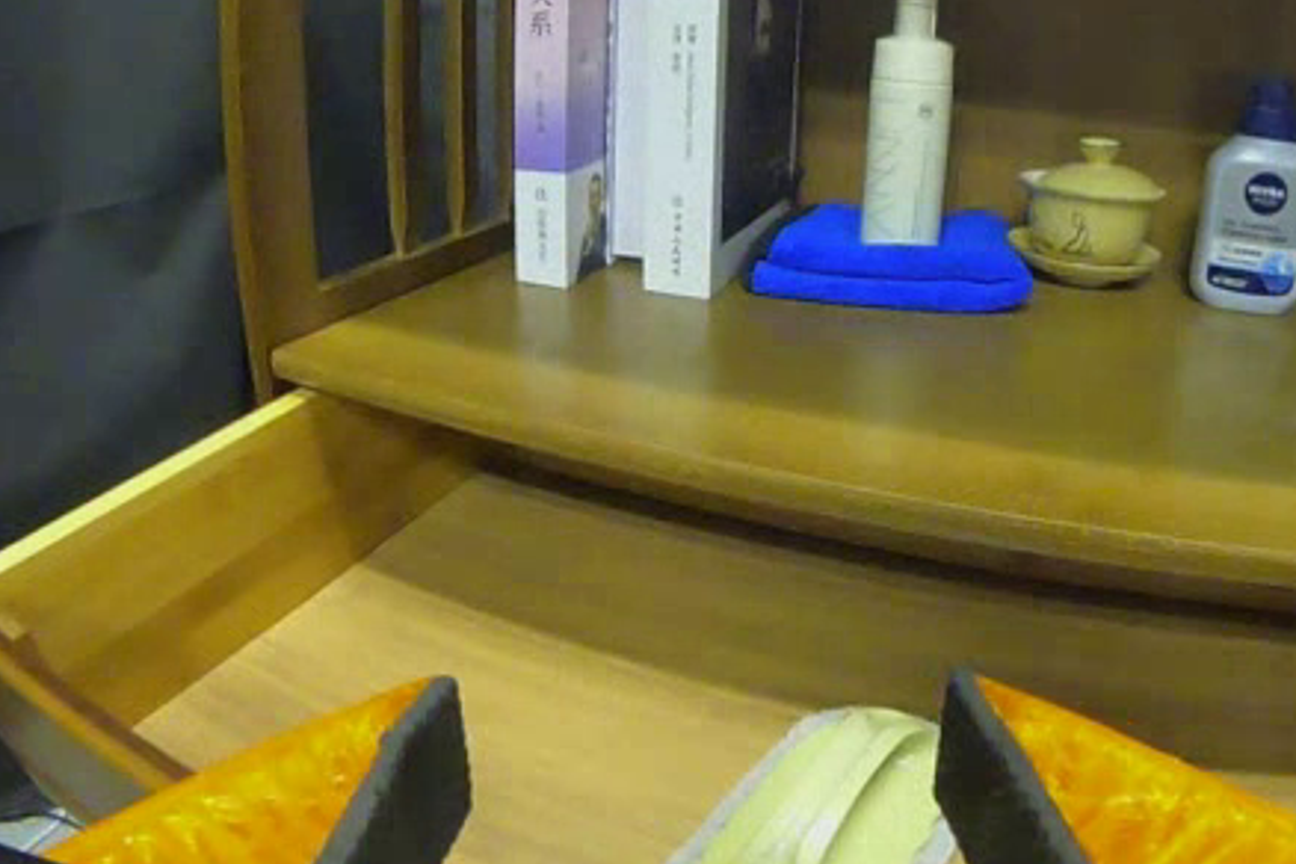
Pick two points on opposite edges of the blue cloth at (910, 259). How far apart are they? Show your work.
True size ≈ 12.6 cm
Opposite edges: (765, 253), (1022, 264)
Size in the image = √((1022 − 765)² + (264 − 253)²) = 257 px
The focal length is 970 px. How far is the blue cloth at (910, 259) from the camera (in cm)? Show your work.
Depth = focal length × true size / size in the image = 970 × 12.6 / 257 = 47.6 cm
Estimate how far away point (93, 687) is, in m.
0.27
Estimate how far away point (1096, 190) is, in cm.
47.9
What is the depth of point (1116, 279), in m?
0.49
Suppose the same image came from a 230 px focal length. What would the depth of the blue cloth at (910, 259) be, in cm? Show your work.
Depth = focal length × true size / size in the image = 230 × 12.6 / 257 = 11.3 cm
